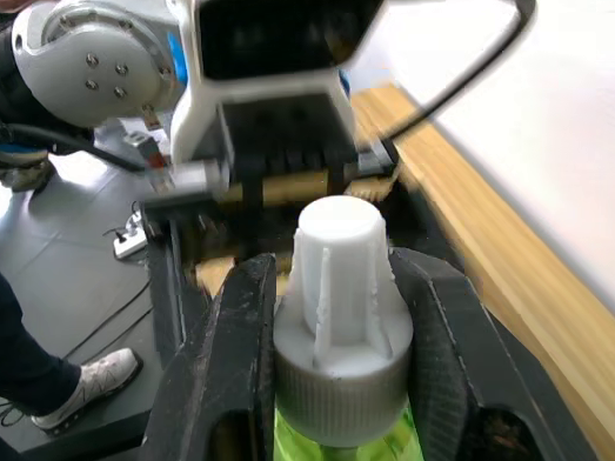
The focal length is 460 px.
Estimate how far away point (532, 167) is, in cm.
35.5
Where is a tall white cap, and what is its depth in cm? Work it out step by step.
Location: (343, 325)
Endpoints: (343, 196), (343, 447)
Apparent size = 447 - 196 = 251 px
Actual size ~ 4.5 cm
Distance = focal length * actual size / apparent size = 460 * 4.5 / 251 = 8.2 cm
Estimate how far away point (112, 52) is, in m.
0.190
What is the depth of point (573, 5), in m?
0.261
